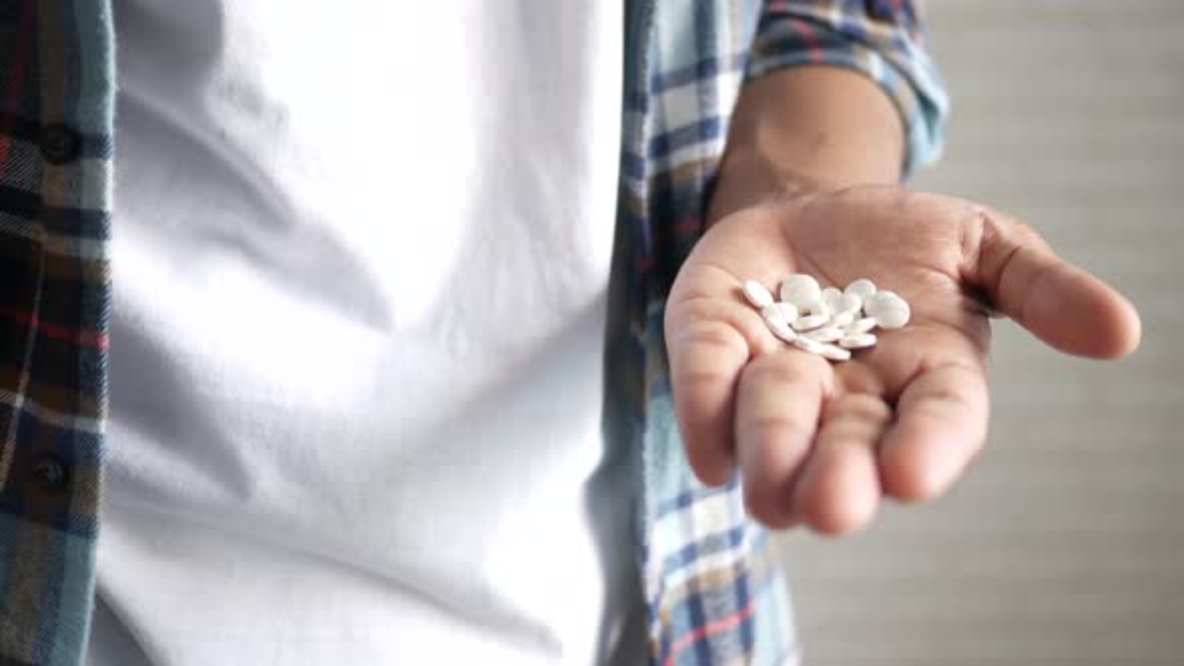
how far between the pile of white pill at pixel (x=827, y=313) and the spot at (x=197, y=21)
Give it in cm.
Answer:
Just about 20.3 cm.
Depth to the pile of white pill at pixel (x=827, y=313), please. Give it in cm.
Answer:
52.0 cm, roughly.
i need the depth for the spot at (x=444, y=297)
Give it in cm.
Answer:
Around 53.8 cm.
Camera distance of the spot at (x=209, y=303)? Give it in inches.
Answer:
I'd say 20.2 in.
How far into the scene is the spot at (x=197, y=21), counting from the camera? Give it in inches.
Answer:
The depth is 20.0 in.
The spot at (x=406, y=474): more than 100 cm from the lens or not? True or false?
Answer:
False.
